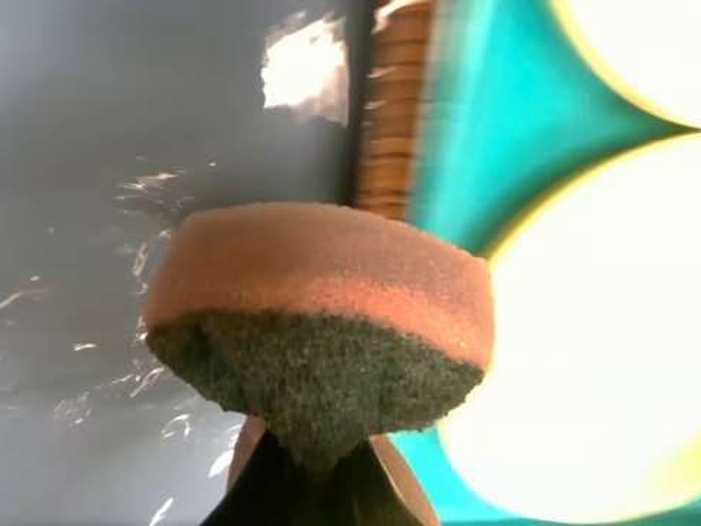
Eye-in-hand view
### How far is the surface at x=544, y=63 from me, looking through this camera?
16.9cm.

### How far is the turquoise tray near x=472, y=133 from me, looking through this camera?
17.4cm.

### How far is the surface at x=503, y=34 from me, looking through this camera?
16.3cm.

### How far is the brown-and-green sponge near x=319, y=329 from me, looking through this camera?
6.5cm.

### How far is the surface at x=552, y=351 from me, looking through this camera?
21.8cm.

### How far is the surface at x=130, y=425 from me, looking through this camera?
18.9cm.

